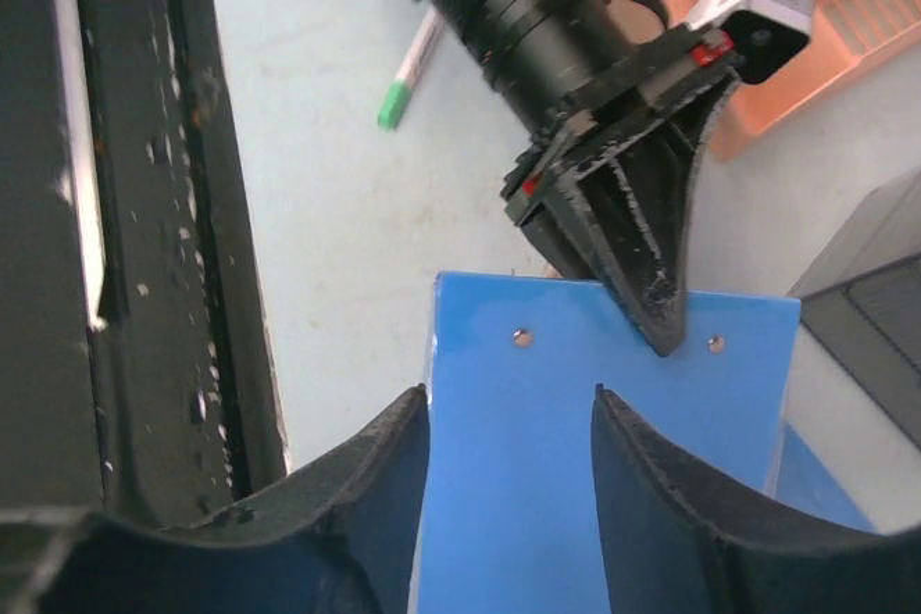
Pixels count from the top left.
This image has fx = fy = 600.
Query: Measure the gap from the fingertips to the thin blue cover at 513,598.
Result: 5.1 inches
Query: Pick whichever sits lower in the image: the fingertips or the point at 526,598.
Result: the point at 526,598
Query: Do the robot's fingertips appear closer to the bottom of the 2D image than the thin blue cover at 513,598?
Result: no
